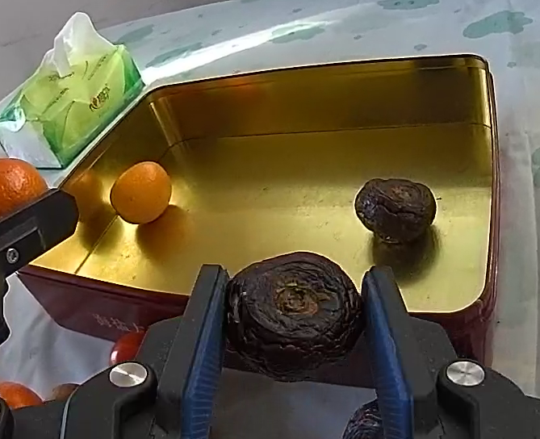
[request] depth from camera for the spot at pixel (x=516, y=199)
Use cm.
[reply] ~22.9 cm.
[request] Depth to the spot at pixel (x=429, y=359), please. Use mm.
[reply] ~86 mm.
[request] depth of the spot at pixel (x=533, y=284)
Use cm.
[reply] ~19.3 cm.
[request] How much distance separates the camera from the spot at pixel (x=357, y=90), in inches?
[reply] ~11.6 in.
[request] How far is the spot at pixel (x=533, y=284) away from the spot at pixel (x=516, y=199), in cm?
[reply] ~5.4 cm.
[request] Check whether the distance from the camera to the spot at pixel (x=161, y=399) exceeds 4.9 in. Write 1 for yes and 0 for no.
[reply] 0
